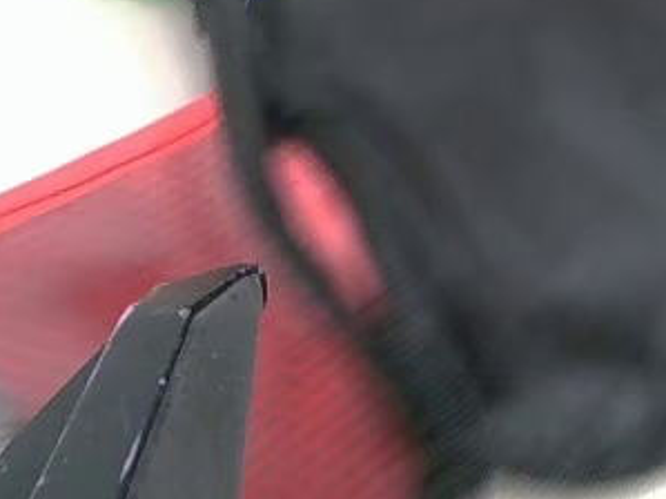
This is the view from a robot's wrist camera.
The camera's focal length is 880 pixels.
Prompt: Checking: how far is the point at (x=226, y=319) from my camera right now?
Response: about 88 mm

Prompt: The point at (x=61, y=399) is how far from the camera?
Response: about 72 mm

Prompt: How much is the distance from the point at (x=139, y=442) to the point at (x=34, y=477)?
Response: about 8 mm

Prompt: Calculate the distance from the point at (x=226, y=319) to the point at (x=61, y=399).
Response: about 20 mm

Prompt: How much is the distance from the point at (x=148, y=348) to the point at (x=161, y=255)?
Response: about 127 mm

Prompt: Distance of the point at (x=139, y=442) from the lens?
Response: about 67 mm

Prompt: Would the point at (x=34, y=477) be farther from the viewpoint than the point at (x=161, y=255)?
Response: no

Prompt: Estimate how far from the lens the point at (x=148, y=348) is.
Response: about 75 mm

